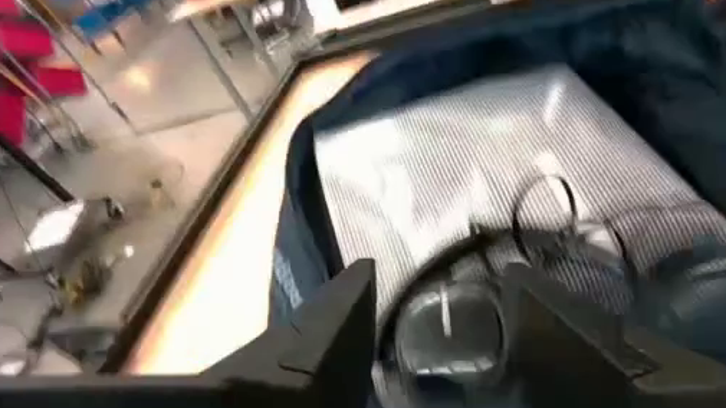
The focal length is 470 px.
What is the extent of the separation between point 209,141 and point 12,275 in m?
1.35

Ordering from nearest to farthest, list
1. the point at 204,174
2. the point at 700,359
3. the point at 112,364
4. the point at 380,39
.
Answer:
the point at 700,359 → the point at 112,364 → the point at 380,39 → the point at 204,174

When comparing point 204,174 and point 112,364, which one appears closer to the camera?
point 112,364

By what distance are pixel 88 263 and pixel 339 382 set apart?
296.8 centimetres

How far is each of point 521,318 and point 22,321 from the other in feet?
10.09

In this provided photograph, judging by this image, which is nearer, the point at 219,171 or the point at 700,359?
the point at 700,359

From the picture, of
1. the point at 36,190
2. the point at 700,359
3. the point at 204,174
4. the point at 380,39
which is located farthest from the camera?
the point at 36,190

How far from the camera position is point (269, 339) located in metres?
0.07

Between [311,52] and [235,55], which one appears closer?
[311,52]

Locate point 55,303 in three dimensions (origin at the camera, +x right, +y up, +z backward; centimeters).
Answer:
(-158.4, -51.6, -251.5)

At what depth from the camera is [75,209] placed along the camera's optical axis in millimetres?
2944

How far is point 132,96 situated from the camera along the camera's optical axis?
15.177ft

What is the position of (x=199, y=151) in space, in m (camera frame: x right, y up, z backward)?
(-1.113, 0.360, -3.263)

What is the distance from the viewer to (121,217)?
300.2 centimetres

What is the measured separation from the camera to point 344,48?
66.4cm

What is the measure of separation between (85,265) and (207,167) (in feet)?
2.85

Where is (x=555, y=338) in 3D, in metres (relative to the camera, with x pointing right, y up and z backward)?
(0.032, -0.022, -0.075)

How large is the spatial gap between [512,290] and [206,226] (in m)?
0.45

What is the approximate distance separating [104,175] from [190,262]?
357.7cm

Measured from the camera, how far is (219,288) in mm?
416

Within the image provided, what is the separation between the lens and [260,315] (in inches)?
14.52

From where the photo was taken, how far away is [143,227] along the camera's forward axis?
2.81 metres

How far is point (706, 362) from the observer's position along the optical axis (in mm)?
58
